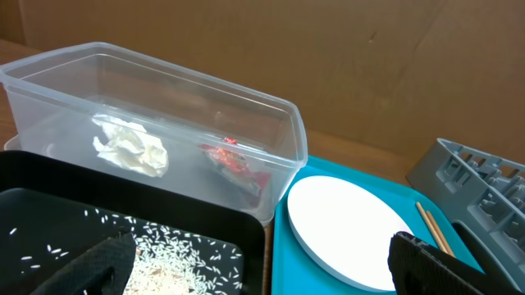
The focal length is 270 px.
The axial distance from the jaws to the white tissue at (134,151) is 17.3 centimetres.
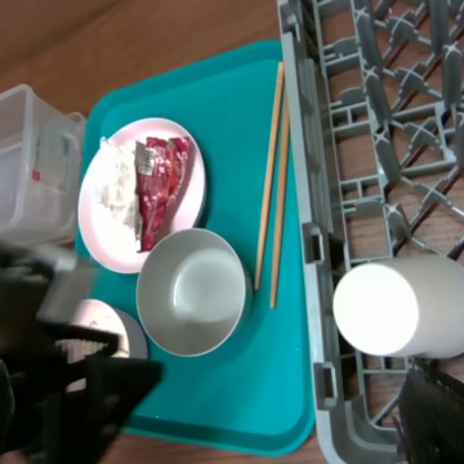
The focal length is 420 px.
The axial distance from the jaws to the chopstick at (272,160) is 34.3 centimetres.
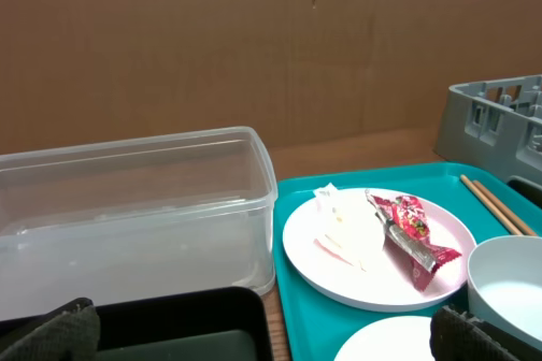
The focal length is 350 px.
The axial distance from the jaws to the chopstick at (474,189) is 33.2 centimetres.
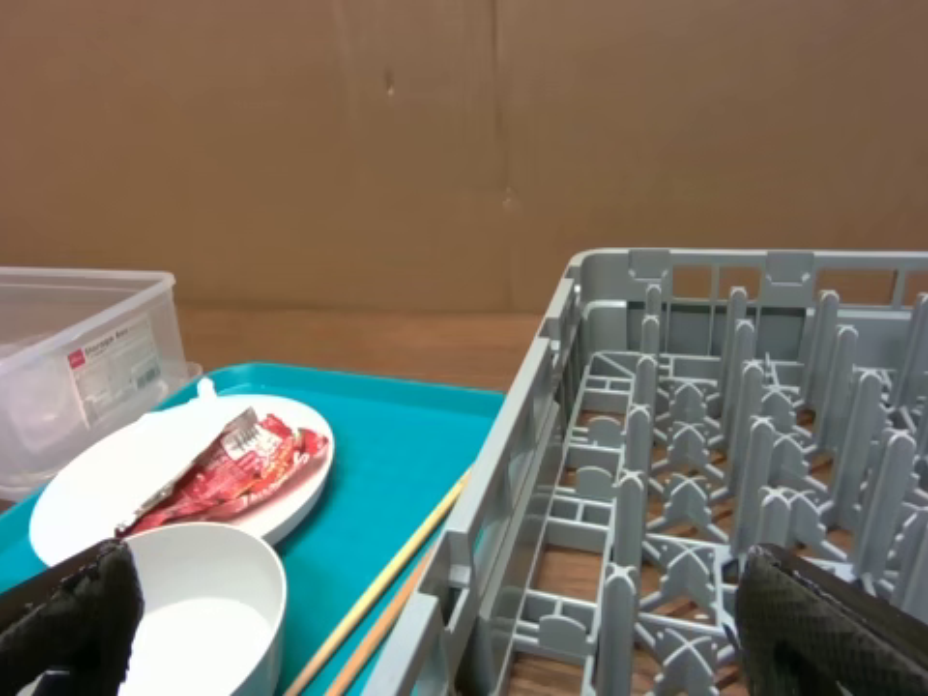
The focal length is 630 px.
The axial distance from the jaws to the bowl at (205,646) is 13.8 centimetres.
